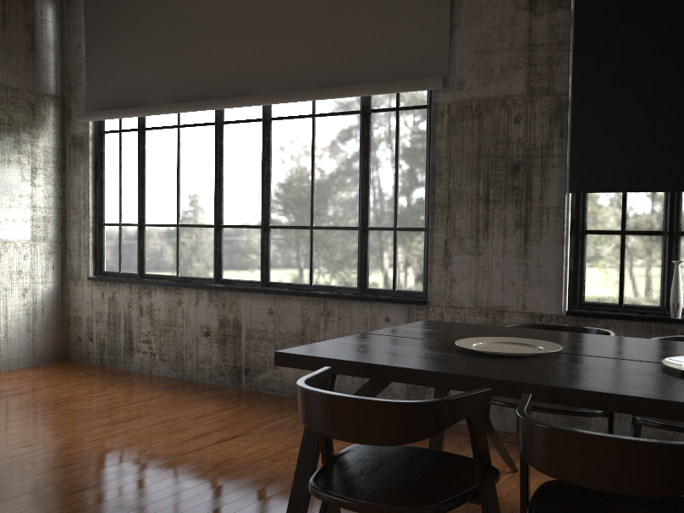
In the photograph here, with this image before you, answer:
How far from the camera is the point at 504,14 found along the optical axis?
5.85 metres

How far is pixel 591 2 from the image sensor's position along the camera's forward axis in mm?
5505

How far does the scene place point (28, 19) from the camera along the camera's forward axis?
8.30 meters

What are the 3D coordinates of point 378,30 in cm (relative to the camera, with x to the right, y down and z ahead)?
(32, -193, 642)

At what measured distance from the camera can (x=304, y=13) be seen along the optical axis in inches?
270

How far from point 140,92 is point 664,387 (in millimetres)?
6569

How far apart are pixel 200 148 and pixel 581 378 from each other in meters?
5.58

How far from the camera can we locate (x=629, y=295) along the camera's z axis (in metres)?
5.48

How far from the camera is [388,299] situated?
6.42 m

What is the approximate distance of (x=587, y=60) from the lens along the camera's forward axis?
18.1 ft

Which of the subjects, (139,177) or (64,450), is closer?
(64,450)

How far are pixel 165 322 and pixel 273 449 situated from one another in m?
3.00

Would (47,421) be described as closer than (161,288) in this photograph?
Yes

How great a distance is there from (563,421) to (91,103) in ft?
19.8

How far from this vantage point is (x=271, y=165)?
286 inches

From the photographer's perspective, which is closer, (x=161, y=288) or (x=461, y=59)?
(x=461, y=59)

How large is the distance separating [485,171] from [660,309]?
5.52 feet

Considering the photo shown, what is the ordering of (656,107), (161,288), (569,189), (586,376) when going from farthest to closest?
(161,288), (569,189), (656,107), (586,376)

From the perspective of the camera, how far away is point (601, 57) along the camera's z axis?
215 inches

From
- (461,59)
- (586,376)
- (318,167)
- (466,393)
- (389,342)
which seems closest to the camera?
(466,393)

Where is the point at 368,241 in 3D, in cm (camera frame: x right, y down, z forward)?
(24, -13, 669)

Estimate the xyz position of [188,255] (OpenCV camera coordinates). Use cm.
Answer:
(-160, -1, 789)

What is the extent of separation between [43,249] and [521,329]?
6.04 meters
